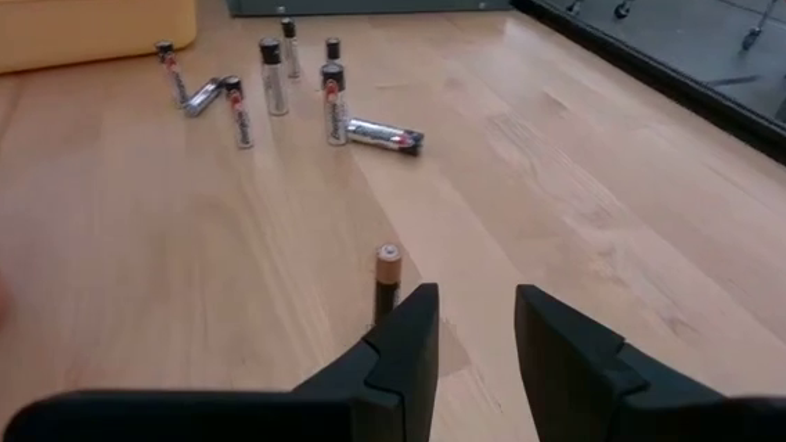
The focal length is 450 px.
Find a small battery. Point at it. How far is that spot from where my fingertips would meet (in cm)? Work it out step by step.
Where the fingertips would meet: pixel (481, 298), depth ≈ 10.9 cm
Small battery: pixel (401, 140), depth ≈ 28.8 cm
Ahead = object depth - fingertip depth = 28.8 - 10.9 = 17.9 cm
Right of the fingertips ≈ -3.3 cm
Down from the fingertips ≈ -7.0 cm
Total distance = √(ahead² + right² + down²) = √(17.9² + (-3.3)² + (-7.0)²) = 19.5 cm
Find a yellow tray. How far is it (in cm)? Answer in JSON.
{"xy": [72, 15], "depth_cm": 31.0}
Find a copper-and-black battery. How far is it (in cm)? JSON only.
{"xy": [386, 295], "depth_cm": 17.6}
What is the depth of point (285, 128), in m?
0.302
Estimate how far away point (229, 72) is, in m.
0.357
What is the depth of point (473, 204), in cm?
26.0
